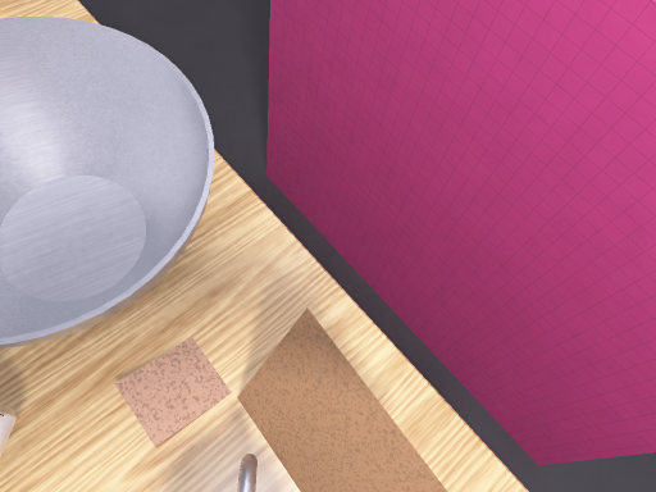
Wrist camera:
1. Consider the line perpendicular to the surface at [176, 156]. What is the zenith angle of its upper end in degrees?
60 deg.
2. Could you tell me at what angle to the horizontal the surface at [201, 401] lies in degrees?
10 deg.
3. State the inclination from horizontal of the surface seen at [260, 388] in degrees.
65 deg.
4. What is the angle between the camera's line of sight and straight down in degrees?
26 deg.
